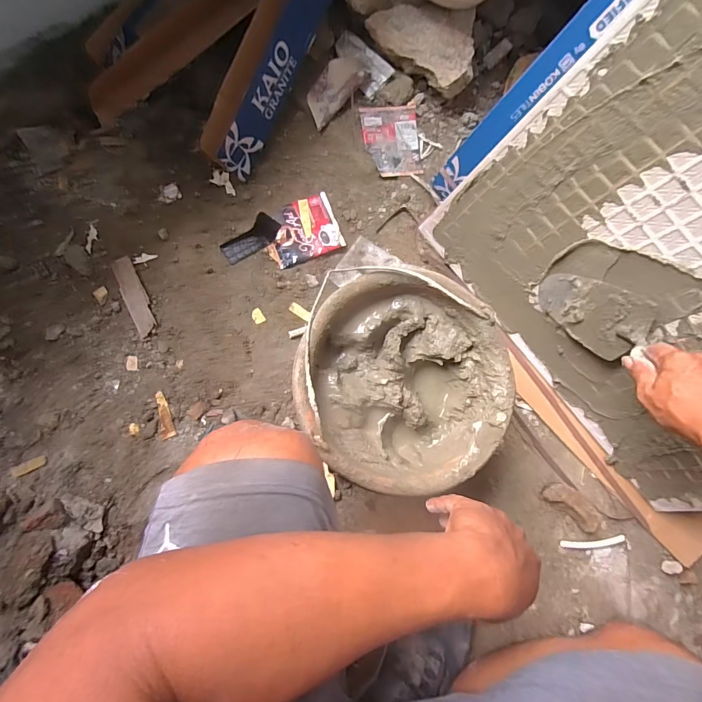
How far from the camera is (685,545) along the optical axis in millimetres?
661

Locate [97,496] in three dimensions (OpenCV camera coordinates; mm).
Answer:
(-366, 211, 533)

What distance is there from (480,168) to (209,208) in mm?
398

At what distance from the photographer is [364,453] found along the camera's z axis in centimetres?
46.4

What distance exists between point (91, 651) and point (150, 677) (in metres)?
0.03

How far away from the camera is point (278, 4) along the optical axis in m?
0.53

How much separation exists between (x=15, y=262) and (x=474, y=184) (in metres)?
0.67

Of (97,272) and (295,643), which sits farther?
(97,272)

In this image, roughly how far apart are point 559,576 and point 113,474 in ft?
2.30

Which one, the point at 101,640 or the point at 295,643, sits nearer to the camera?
the point at 101,640

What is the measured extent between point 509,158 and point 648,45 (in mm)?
151

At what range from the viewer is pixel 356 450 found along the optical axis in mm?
463

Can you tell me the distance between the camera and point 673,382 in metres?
0.41

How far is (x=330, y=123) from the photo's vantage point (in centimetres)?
63.3

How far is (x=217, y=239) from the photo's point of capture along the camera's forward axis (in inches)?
23.53

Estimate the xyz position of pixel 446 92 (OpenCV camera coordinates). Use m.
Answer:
(0.145, -0.402, 0.641)

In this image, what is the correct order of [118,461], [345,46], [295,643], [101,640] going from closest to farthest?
[101,640] → [295,643] → [118,461] → [345,46]

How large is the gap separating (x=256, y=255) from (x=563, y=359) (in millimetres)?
495

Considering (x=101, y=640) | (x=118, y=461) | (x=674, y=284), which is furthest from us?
(x=118, y=461)

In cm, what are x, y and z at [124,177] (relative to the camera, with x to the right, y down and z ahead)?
(-36.1, -27.3, 60.6)

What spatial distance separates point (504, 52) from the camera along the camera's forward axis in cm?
69.7

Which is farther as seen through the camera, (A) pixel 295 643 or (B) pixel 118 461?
(B) pixel 118 461

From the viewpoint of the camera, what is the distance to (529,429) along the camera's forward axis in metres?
0.64
